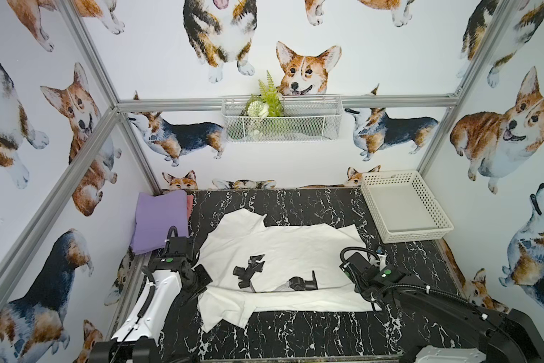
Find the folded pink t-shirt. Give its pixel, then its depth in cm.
(190, 198), 118.3 cm
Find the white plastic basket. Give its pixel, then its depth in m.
(403, 208), 1.125 m
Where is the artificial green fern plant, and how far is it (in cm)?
(264, 113), 82.9 cm
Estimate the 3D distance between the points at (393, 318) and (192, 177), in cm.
97.9
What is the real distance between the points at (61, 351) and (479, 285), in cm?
125.0
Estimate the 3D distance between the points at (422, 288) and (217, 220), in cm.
81.2
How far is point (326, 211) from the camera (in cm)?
116.0
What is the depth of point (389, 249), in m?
1.03
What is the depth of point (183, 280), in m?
0.61
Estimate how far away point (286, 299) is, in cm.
86.8
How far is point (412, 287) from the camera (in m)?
0.56
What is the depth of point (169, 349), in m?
0.82
